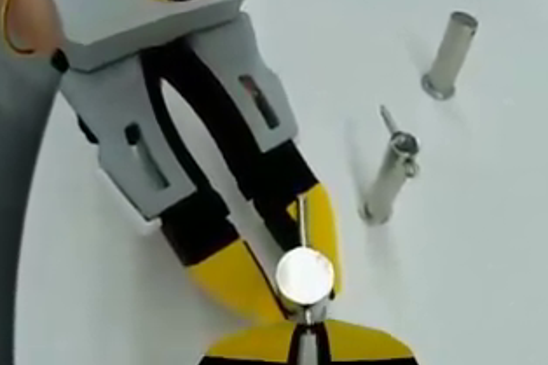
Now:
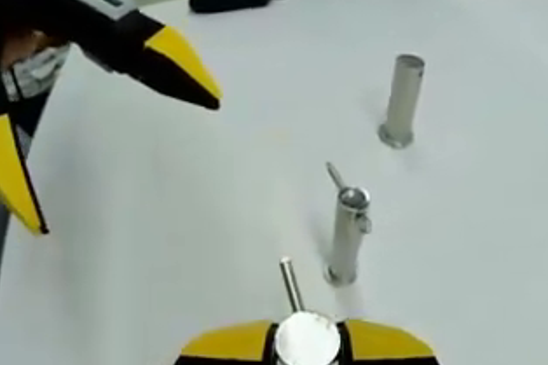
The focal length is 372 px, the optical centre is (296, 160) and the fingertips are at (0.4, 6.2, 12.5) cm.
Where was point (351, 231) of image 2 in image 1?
[396, 173]
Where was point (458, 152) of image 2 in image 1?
[495, 114]
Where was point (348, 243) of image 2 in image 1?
[389, 184]
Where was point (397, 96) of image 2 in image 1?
[446, 50]
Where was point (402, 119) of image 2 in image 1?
[447, 73]
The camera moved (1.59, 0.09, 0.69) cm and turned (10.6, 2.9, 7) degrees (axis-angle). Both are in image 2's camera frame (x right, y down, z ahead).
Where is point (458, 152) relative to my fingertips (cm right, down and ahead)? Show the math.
Same point in image 1: (495, 114)
Lens distortion: too large to triangulate
Estimated depth ≈ 25.7 cm
Right of the camera ≈ 12.0 cm
Down from the camera ≈ -0.6 cm
From the fingertips = (right, down, depth) - fingertips = (12.0, -0.6, 25.7) - (0.4, 6.2, 12.5) = (11.6, -6.8, 13.2) cm
Between the fingers? no
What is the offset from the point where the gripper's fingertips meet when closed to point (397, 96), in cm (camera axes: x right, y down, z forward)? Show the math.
Same point in image 1: (446, 50)
Lens distortion: too large to triangulate
Estimated depth ≈ 23.7 cm
Right of the camera ≈ 6.7 cm
Down from the camera ≈ -4.2 cm
From the fingertips = (right, down, depth) - fingertips = (6.7, -4.2, 23.7) - (0.4, 6.2, 12.5) = (6.3, -10.4, 11.2) cm
Between the fingers? no
